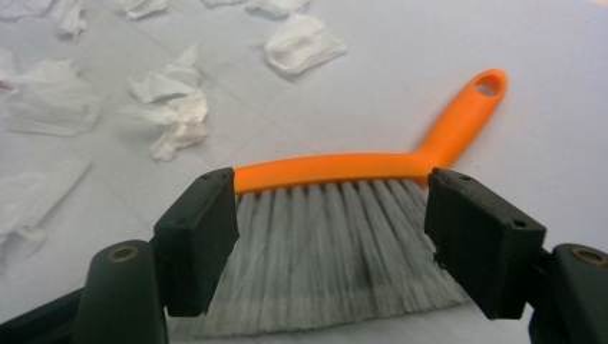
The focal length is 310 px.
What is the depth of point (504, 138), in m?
0.19
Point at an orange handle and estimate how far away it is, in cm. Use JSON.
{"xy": [468, 112], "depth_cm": 18.5}
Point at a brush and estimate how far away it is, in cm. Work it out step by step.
Location: (330, 265)
Opposite edges: (319, 156), (381, 315)
Size in the image = √((381 − 319)² + (315 − 156)²) = 171 px
True size ≈ 7.8 cm
Depth = focal length × true size ÷ size in the image = 310 × 7.8 ÷ 171 = 14.1 cm
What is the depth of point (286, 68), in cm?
21.3
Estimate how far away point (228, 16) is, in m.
0.25
